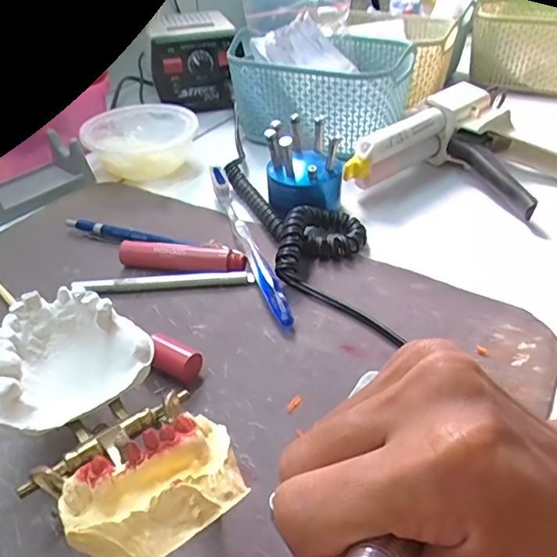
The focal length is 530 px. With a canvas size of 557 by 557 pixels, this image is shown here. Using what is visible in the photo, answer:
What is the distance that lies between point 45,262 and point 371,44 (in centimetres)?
36.9

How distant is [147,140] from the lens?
462 mm

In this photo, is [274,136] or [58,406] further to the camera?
[274,136]

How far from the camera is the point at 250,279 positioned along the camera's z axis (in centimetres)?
35.2

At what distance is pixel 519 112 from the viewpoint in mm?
652

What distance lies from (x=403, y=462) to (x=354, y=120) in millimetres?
385

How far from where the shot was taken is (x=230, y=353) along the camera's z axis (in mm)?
303

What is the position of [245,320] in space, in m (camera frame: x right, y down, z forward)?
(-0.020, 0.026, 0.326)

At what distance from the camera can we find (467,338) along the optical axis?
1.008ft

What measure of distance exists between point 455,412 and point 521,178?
15.55 inches

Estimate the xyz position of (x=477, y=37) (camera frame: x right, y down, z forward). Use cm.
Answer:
(23.3, -28.1, 61.7)

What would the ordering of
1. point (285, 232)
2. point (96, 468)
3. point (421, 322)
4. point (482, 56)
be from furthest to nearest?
point (482, 56) → point (285, 232) → point (421, 322) → point (96, 468)

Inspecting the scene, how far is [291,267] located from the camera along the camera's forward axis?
0.34m

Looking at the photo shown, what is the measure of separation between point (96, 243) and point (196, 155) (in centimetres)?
17.8

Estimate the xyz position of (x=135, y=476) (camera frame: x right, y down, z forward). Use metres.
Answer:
(-0.043, 0.060, 0.160)

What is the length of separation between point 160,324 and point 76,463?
0.12 metres

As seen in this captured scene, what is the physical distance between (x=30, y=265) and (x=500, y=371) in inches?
12.49

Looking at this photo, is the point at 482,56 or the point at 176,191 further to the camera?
the point at 482,56

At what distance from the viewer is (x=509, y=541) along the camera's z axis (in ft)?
0.41

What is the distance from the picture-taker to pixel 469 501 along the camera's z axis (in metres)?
0.12

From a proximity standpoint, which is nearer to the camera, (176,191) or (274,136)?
(274,136)

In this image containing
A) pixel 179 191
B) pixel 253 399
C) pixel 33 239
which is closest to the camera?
pixel 253 399

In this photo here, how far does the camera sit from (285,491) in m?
0.14
